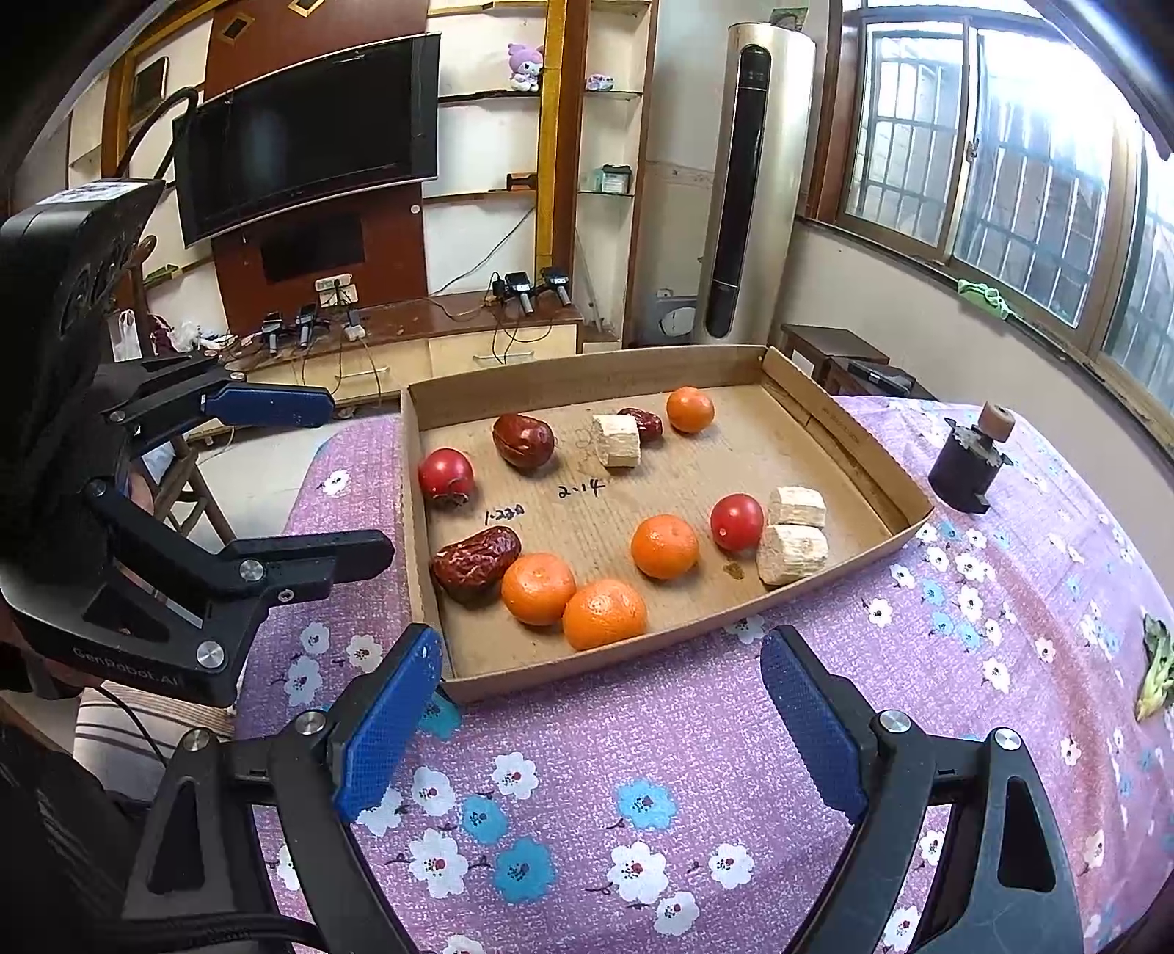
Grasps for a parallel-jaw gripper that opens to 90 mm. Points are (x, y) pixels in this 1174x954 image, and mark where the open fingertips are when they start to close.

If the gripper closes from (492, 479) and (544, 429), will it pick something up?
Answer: Yes

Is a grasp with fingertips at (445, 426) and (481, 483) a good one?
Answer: No

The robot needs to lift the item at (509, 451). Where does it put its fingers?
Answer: [[488, 426], [534, 485]]

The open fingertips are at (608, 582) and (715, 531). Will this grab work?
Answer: No

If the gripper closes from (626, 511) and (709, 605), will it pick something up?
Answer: Yes

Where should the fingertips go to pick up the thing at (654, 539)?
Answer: [[610, 542], [712, 576]]

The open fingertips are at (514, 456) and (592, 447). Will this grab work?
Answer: No

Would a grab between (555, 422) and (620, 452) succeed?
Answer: No

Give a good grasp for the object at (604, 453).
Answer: [[573, 448], [653, 459]]

